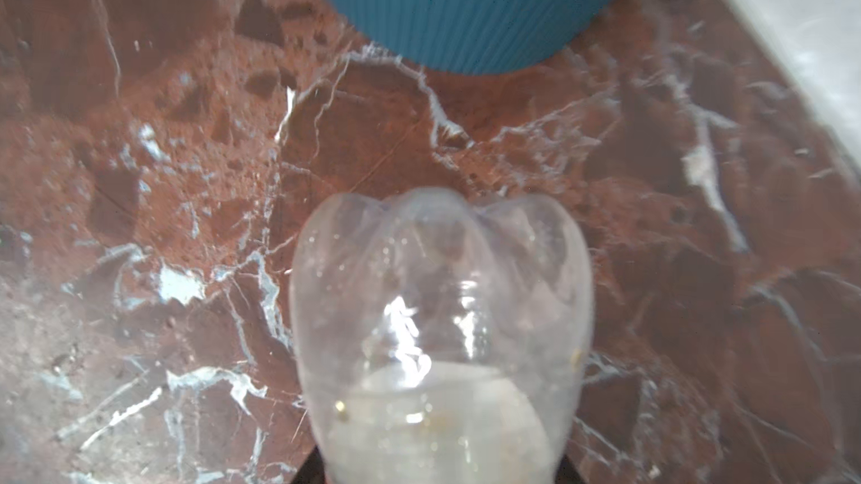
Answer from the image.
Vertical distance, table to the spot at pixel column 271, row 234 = 0.00 meters
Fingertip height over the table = 0.09 meters
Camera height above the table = 0.19 meters
